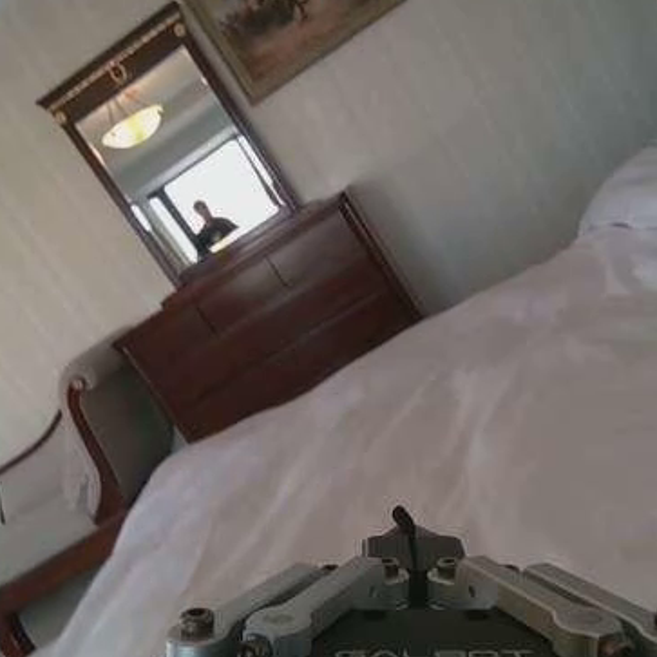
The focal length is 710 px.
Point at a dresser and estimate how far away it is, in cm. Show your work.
Location: (303, 297)
Endpoints: (151, 388), (380, 250)
Size in the image = √((380 - 151)² + (388 - 250)²) = 267 px
Physical size ≈ 110.5 cm
Depth = focal length × physical size / size in the image = 710 × 110.5 / 267 = 293.8 cm
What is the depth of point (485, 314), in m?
1.229
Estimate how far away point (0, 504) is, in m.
3.549
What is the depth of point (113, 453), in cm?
286.7
